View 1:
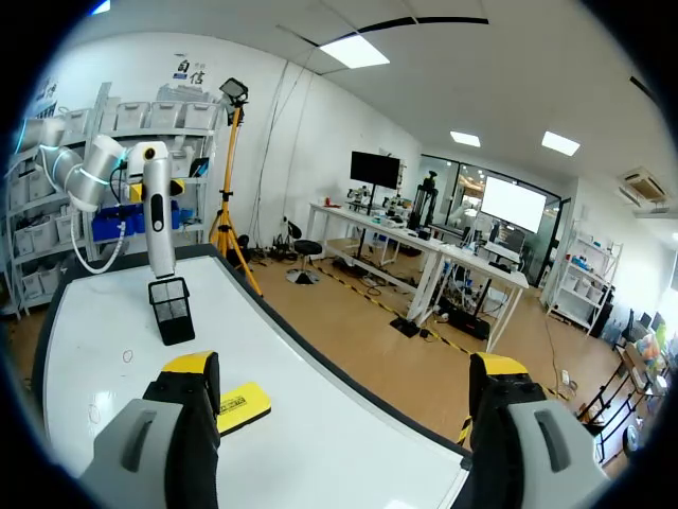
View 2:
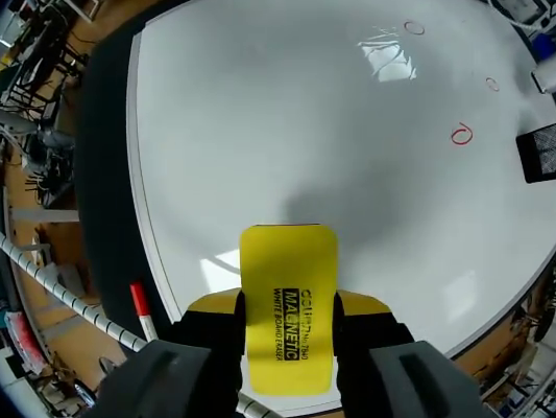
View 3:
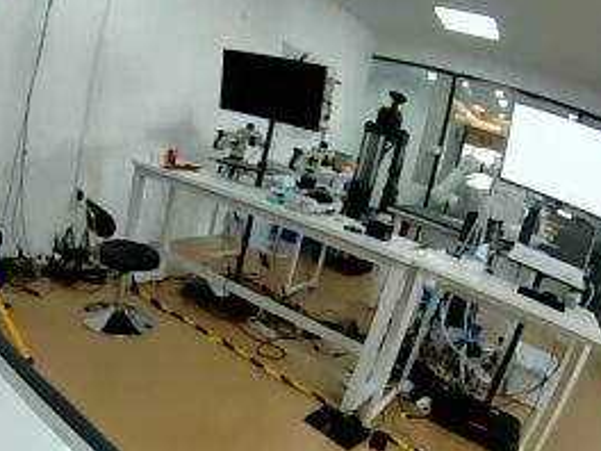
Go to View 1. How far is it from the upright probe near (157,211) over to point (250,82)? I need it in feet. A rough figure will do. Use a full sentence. Going straight from the upright probe near (157,211) to point (250,82) covers 9 feet.
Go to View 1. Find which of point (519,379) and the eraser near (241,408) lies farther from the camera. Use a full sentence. Between point (519,379) and the eraser near (241,408), the more distant from the lens is the eraser near (241,408).
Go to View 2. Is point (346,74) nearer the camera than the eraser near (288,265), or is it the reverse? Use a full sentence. Of point (346,74) and the eraser near (288,265), the camera is closer to the eraser near (288,265).
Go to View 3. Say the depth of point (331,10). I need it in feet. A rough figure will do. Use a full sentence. The z-distance from the camera to point (331,10) is 16 feet.
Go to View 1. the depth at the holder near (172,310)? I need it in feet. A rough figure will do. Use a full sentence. The estimated depth of the holder near (172,310) from the camera is 1 foot.
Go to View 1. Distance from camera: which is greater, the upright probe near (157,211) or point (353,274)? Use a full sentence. Comparing point (353,274) and the upright probe near (157,211), the more distant object is point (353,274).
